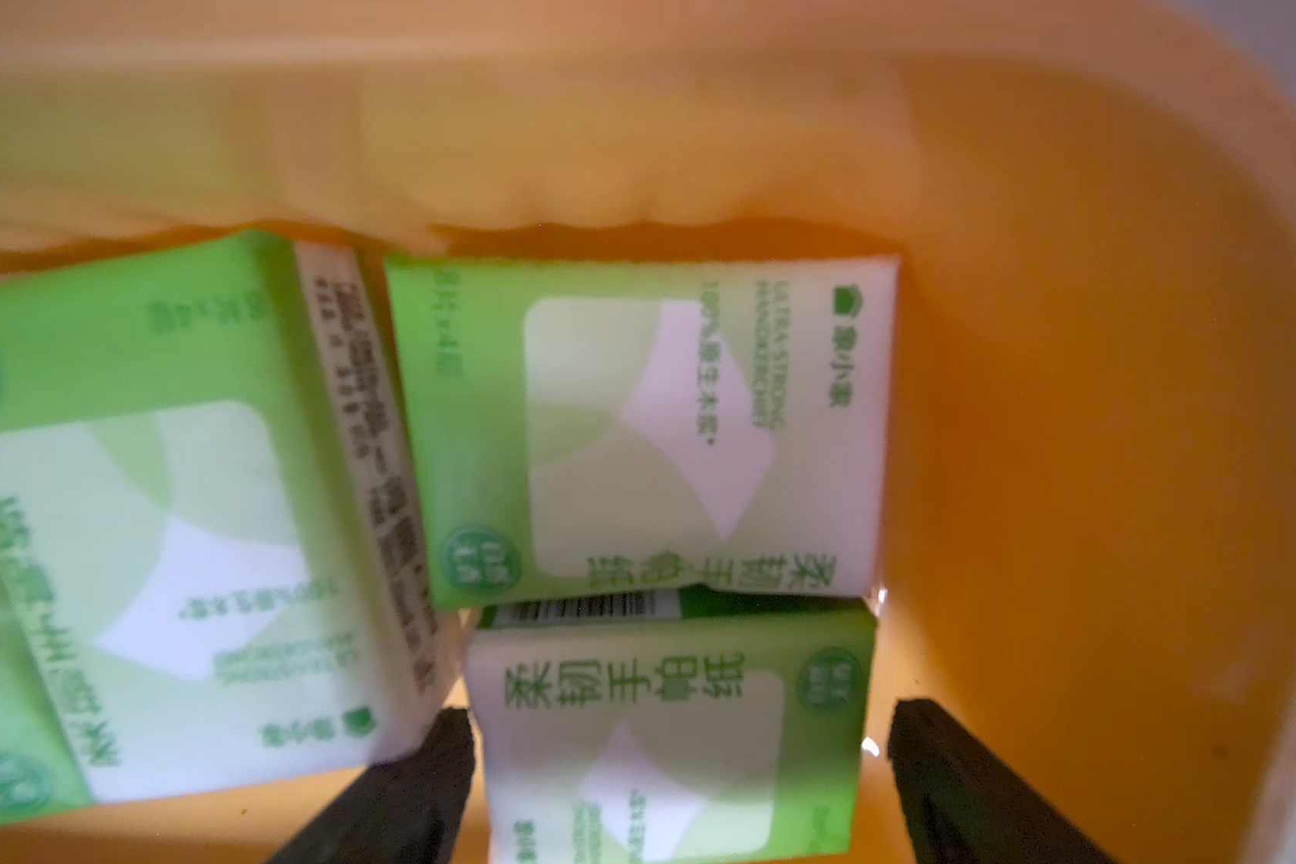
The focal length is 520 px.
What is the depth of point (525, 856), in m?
0.09
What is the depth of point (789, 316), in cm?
7.8
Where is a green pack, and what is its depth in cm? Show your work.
Pixel: (166, 409)
Edges: (126, 258), (264, 780)
Size in pixels = √((264 − 126)² + (780 − 258)²) = 540 px
True size ≈ 7.1 cm
Distance from the camera = focal length × true size ÷ size in pixels = 520 × 7.1 ÷ 540 = 6.8 cm
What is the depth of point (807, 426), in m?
0.08
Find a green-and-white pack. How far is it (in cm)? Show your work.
Pixel: (648, 412)
Edges: (411, 431), (885, 434)
Size in pixels = √((885 − 411)² + (434 − 431)²) = 474 px
True size ≈ 7.4 cm
Distance from the camera = focal length × true size ÷ size in pixels = 520 × 7.4 ÷ 474 = 8.1 cm
